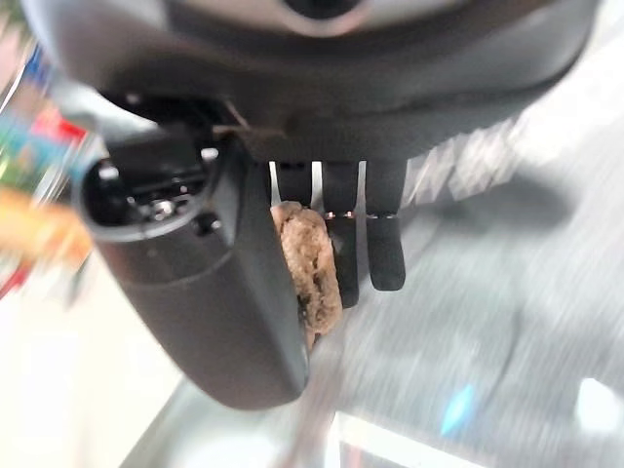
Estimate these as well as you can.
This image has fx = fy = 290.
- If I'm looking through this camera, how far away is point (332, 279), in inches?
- 5 inches
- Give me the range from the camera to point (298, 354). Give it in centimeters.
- 9 centimeters
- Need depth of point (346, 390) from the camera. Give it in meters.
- 0.16 meters
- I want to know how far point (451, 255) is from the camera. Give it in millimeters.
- 159 millimeters
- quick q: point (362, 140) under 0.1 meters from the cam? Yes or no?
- yes
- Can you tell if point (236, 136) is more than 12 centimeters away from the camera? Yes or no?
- no
